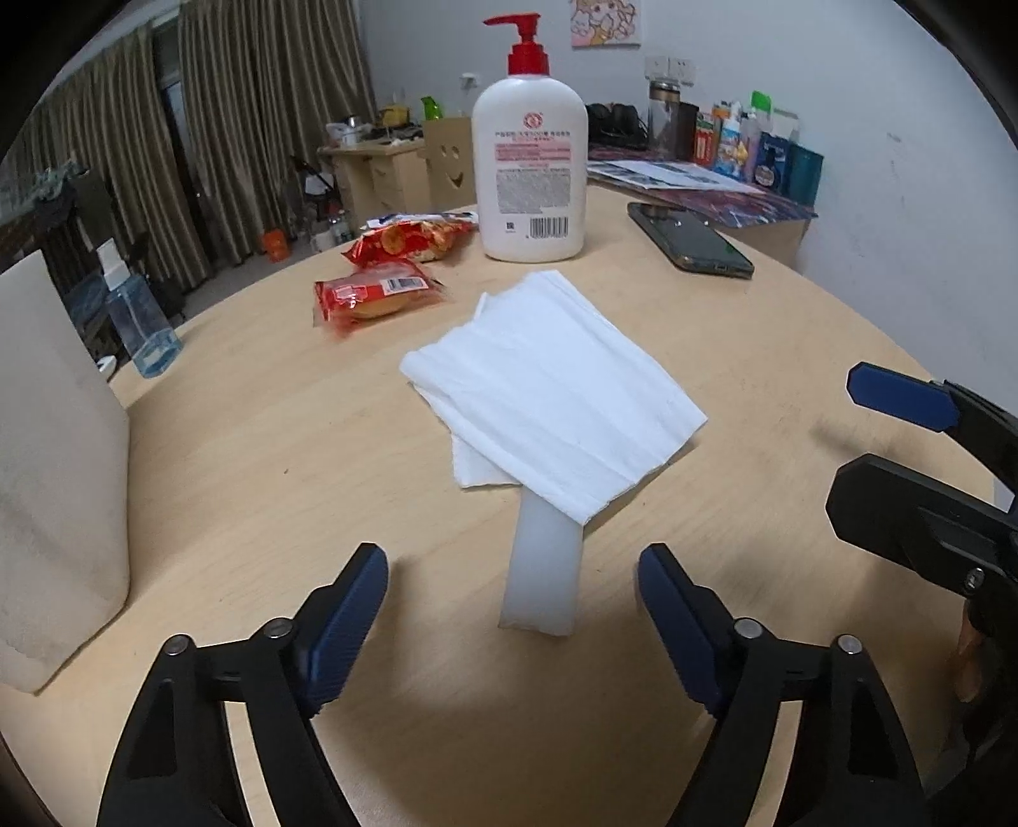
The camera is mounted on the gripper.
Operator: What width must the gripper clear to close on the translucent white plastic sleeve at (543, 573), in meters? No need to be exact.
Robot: About 0.02 m
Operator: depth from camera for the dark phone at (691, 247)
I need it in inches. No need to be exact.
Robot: About 11 in
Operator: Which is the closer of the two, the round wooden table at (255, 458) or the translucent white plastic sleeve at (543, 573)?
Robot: The translucent white plastic sleeve
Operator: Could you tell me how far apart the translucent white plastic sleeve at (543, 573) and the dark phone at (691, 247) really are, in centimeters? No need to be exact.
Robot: About 29 cm
